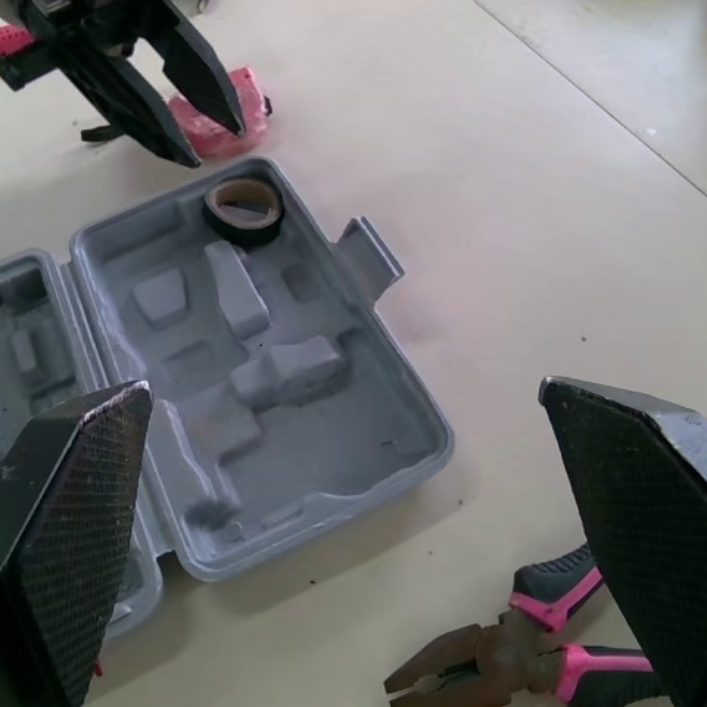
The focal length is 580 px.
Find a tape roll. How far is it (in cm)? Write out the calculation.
Location: (242, 206)
Endpoints: (203, 213), (282, 213)
Span in pixels = 282 - 203 = 79 px
True span ≈ 4.2 cm
Depth = focal length × true span / span in pixels = 580 × 4.2 / 79 = 30.8 cm
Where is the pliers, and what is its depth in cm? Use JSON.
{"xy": [475, 666], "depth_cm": 19.9}
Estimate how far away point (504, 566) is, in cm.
22.0
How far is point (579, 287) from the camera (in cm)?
27.9
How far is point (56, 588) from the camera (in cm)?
6.4
